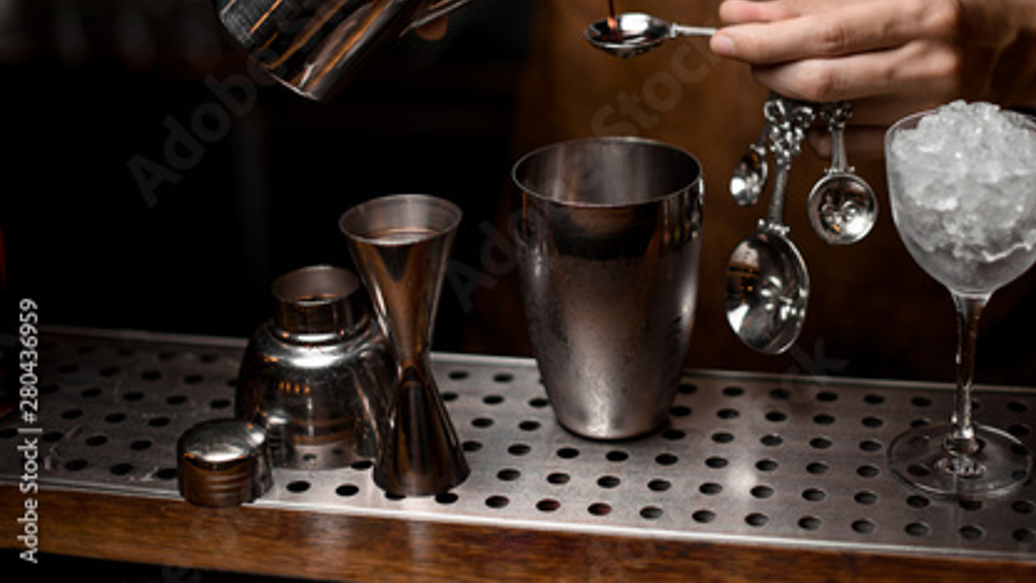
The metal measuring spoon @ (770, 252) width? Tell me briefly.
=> Close to 3.1 cm.
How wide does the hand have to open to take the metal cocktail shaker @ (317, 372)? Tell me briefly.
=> Around 6.7 cm across.
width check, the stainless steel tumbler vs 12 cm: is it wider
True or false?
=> False
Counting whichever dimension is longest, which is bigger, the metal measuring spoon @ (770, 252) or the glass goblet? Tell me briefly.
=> The glass goblet, in real size.
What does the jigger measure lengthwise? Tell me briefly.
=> Maybe 12.7 cm.
